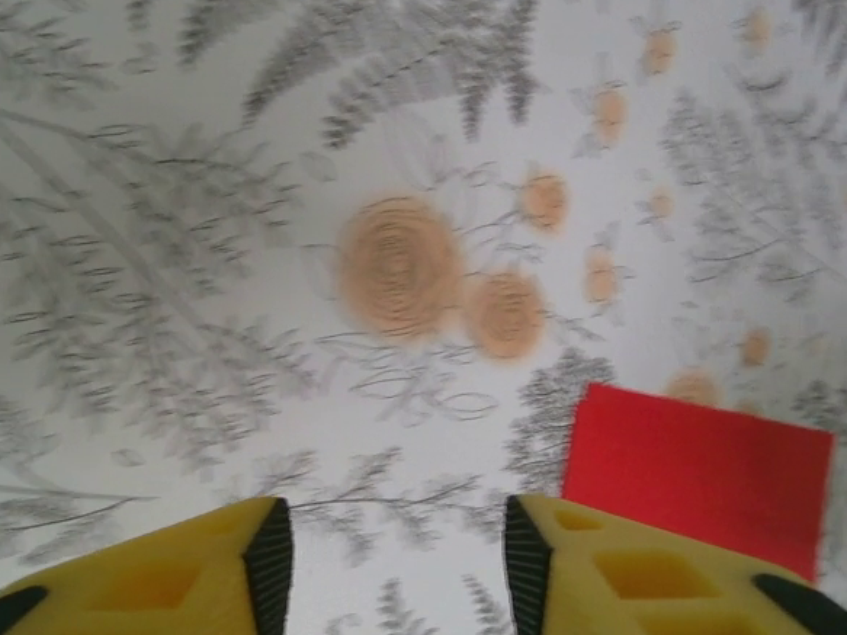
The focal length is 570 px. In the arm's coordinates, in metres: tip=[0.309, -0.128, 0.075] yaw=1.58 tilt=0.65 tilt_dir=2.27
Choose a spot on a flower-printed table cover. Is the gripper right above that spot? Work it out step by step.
Flower-printed table cover: pixel (310, 233)
Spot straight below the gripper: (277, 436)
Offset right in the image ≈ 0.009 m
Offset up in the image ≈ 0.052 m
Image right, in the arm's axes = (cos(yaw), sin(yaw)) = (cos(1.58), sin(1.58)) = (-0.009, 1.000)
Image up, in the arm's axes = (-sin(yaw), cos(yaw)) = (-1.000, -0.009)
Move = offset right × image right + offset up × image up = 0.009 × (-0.009, 1.000) + 0.052 × (-1.000, -0.009) = (-0.052, 0.009) m
Target = tip + move = (0.309, -0.128) + (-0.052, 0.009) = (0.257, -0.119) m
Length of the move = √((-0.052)² + 0.009²) = 0.053 m
Lined up (within 0.02 m)? 0.053 ≥ 0.02, so no
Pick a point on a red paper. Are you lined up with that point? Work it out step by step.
Red paper: pixel (629, 435)
Spot straight below the gripper: (277, 436)
Offset right in the image ≈ 0.131 m
Offset up in the image ≈ -0.019 m
Image right, in the arm's axes = (cos(yaw), sin(yaw)) = (cos(1.58), sin(1.58)) = (-0.009, 1.000)
Image up, in the arm's axes = (-sin(yaw), cos(yaw)) = (-1.000, -0.009)
Move = offset right × image right + offset up × image up = 0.131 × (-0.009, 1.000) + (-0.019) × (-1.000, -0.009) = (0.018, 0.131) m
Target = tip + move = (0.309, -0.128) + (0.018, 0.131) = (0.327, 0.003) m
Length of the move = √(0.018² + 0.131²) = 0.132 m
Lined up (within 0.02 m)? 0.132 ≥ 0.02, so no
